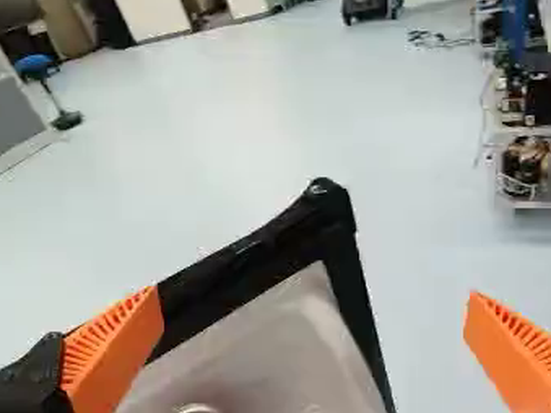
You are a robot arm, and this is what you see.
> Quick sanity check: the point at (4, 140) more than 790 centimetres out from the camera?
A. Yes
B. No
B.
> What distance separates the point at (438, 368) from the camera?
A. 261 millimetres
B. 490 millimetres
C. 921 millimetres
C.
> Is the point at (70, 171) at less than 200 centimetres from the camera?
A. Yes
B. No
B.
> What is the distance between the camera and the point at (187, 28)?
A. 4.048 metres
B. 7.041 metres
B.
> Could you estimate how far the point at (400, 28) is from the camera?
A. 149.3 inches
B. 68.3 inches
A.
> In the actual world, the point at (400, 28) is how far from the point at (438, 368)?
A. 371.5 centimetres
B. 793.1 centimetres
A.
